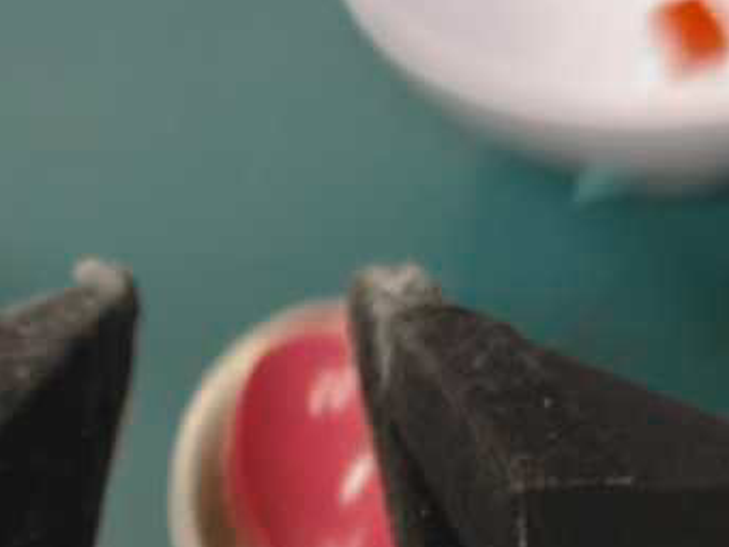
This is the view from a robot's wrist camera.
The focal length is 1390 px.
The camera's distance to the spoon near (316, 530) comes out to 263 millimetres.
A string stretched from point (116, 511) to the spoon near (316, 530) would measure 73 millimetres.
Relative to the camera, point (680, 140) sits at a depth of 280 millimetres.
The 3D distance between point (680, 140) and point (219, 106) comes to 163 millimetres.
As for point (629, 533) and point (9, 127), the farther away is point (9, 127).
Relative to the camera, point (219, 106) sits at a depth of 403 millimetres.
